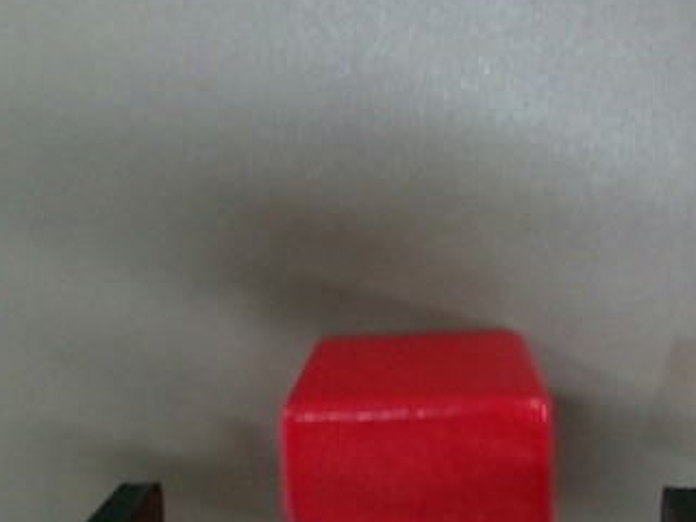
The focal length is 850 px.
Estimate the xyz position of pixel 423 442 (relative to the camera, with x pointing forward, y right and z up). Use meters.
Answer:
(0.150, 0.014, -0.032)

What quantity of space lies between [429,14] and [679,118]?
2.45 inches

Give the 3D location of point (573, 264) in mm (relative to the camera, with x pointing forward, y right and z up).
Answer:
(192, 53, -1)

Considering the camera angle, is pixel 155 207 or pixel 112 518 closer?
pixel 112 518

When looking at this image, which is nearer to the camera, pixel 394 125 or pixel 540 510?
pixel 540 510

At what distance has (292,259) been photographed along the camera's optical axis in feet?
0.65

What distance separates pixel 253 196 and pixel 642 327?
0.10 metres

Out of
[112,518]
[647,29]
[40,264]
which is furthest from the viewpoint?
[40,264]

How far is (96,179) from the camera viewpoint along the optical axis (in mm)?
198

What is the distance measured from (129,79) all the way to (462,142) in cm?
7.5

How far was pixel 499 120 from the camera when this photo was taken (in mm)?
187

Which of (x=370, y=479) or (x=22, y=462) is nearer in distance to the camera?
(x=370, y=479)

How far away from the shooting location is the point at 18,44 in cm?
19.3

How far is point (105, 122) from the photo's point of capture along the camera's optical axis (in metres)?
0.20

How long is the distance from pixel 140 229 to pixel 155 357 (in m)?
0.03

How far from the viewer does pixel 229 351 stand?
0.20 m

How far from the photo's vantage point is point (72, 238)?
0.659ft

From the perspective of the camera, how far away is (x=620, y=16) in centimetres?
18.0

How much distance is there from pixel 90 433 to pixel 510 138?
0.12 m

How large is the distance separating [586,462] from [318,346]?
2.78 inches

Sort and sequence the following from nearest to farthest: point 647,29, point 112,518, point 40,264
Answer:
point 112,518 → point 647,29 → point 40,264

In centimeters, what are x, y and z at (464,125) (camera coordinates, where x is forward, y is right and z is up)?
(18.8, 2.6, 3.1)

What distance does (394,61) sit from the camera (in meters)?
0.19
